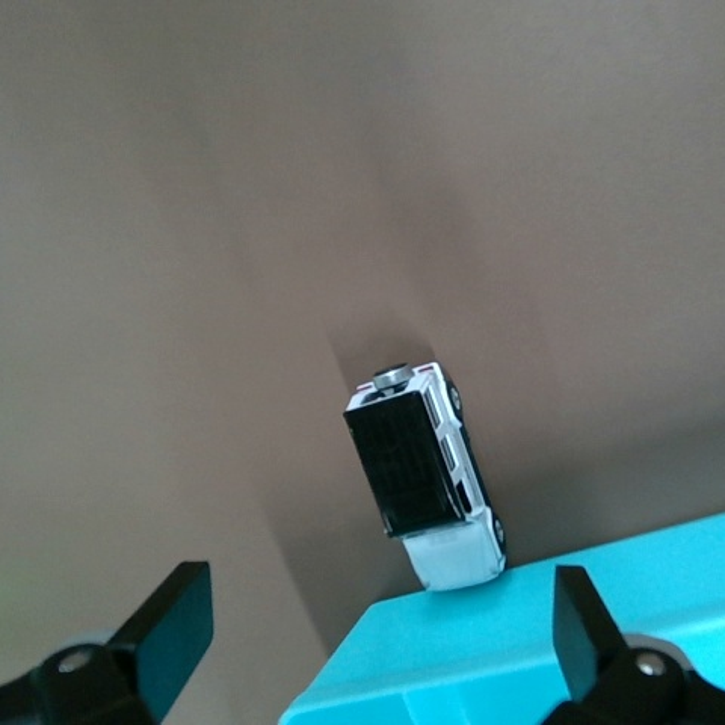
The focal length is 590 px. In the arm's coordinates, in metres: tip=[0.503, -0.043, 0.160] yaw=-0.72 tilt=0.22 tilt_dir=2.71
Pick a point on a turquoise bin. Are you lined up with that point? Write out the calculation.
Turquoise bin: pixel (695, 586)
Going straight down, the gripper lands at: (455, 444)
Offset right in the picture ≈ 0.104 m
Offset up in the picture ≈ -0.044 m
Picture right, in the arm's axes = (cos(yaw), sin(yaw)) = (cos(-0.72), sin(-0.72)) = (0.752, -0.659)
Picture up, in the arm's axes = (-sin(yaw), cos(yaw)) = (0.659, 0.752)
Move = offset right · picture right + offset up · picture up = 0.104 · (0.752, -0.659) + (-0.044) · (0.659, 0.752) = (0.049, -0.102) m
Target = tip + move = (0.503, -0.043) + (0.049, -0.102) = (0.552, -0.145) m
Distance to move = √(0.049² + (-0.102)²) = 0.113 m
Lined up (within 0.02 m)? 0.113 ≥ 0.02, so no
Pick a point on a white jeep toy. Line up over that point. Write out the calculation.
White jeep toy: pixel (426, 476)
Going straight down, the gripper lands at: (455, 444)
Offset right in the picture ≈ -0.011 m
Offset up in the picture ≈ -0.011 m
Picture right, in the arm's axes = (cos(yaw), sin(yaw)) = (cos(-0.72), sin(-0.72)) = (0.752, -0.659)
Picture up, in the arm's axes = (-sin(yaw), cos(yaw)) = (0.659, 0.752)
Move = offset right · picture right + offset up · picture up = -0.011 · (0.752, -0.659) + (-0.011) · (0.659, 0.752) = (-0.016, -0.001) m
Target = tip + move = (0.503, -0.043) + (-0.016, -0.001) = (0.487, -0.044) m
Distance to move = √((-0.016)² + (-0.001)²) = 0.016 m
Lined up already (within 0.02 m)? 0.016 < 0.02, so yes
